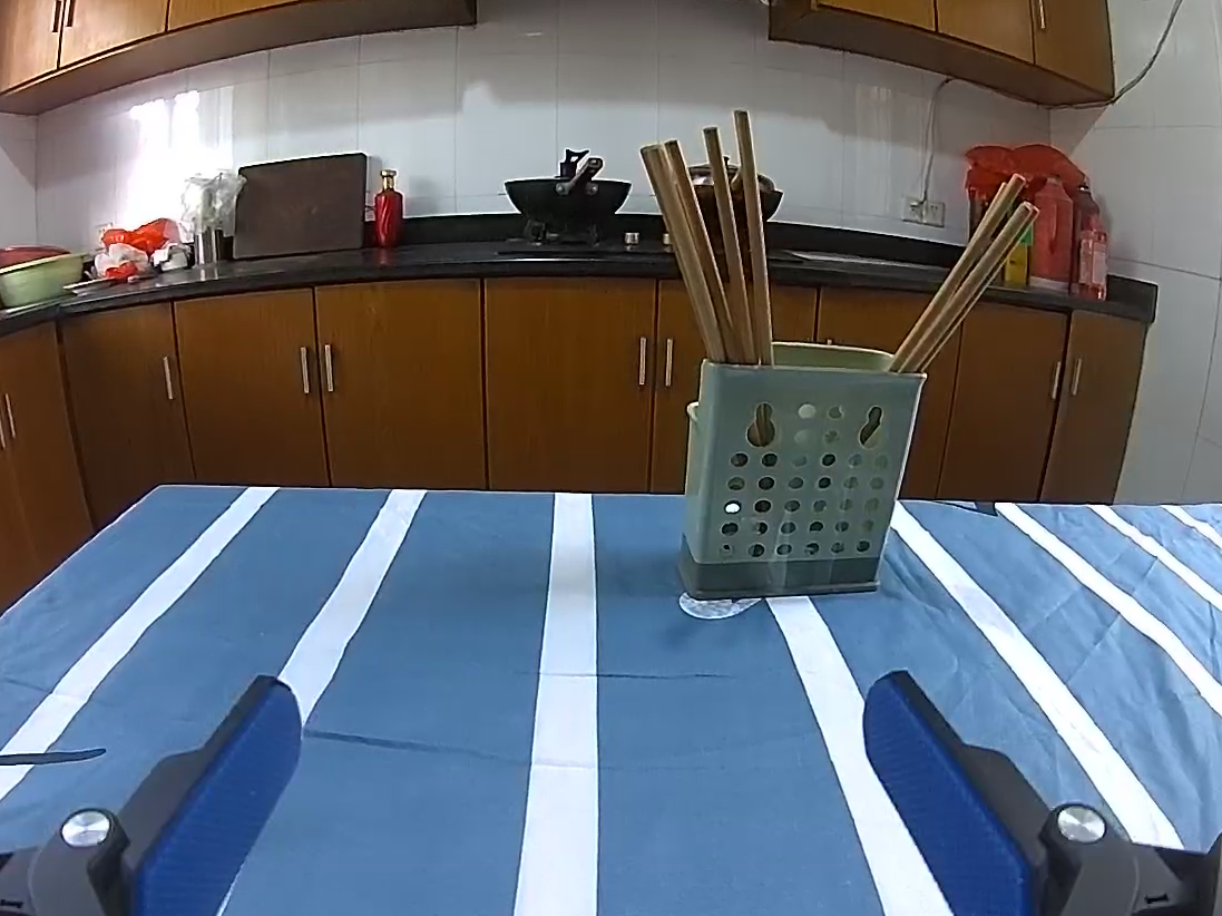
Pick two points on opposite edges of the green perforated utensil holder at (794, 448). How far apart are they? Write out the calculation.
Physical size ≈ 15.6 cm
Edges: (793, 593), (810, 344)
Size in the image = √((810 − 793)² + (593 − 344)²) = 250 px
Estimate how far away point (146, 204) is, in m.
1.767
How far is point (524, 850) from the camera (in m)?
0.231
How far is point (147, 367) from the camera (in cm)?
142.3
